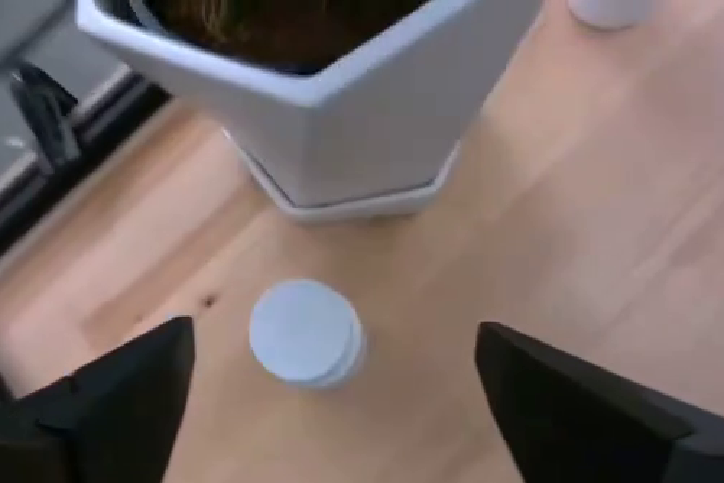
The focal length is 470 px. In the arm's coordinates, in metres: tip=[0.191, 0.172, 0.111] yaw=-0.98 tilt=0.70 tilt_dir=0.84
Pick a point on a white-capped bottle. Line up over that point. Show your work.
White-capped bottle: pixel (305, 331)
Going straight down, the gripper lands at: (377, 384)
Gap right in the image ~ -0.021 m
Gap up in the image ~ 0.014 m
Image right, in the arm's axes = (cos(yaw), sin(yaw)) = (cos(-0.98), sin(-0.98)) = (0.557, -0.830)
Image up, in the arm's axes = (-sin(yaw), cos(yaw)) = (0.830, 0.557)
Move = gap right * image right + gap up * image up = -0.021 * (0.557, -0.830) + 0.014 * (0.830, 0.557) = (0.000, 0.025) m
Goal = tip + move = (0.191, 0.172) + (0.000, 0.025) = (0.191, 0.197) m
Length of the move = sqrt(0.000**2 + 0.025**2) = 0.025 m
Lined up already (within 0.02 m)? 0.025 >= 0.02, so no
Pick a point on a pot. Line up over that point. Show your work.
Pot: pixel (327, 101)
Going straight down, the gripper lands at: (377, 384)
Gap right in the image ~ 0.000 m
Gap up in the image ~ 0.055 m
Image right, in the arm's axes = (cos(yaw), sin(yaw)) = (cos(-0.98), sin(-0.98)) = (0.557, -0.830)
Image up, in the arm's axes = (-sin(yaw), cos(yaw)) = (0.830, 0.557)
Move = gap right * image right + gap up * image up = 0.000 * (0.557, -0.830) + 0.055 * (0.830, 0.557) = (0.046, 0.031) m
Goal = tip + move = (0.191, 0.172) + (0.046, 0.031) = (0.237, 0.203) m
Length of the move = sqrt(0.046**2 + 0.031**2) = 0.055 m
Lined up already (within 0.02 m)? 0.055 >= 0.02, so no
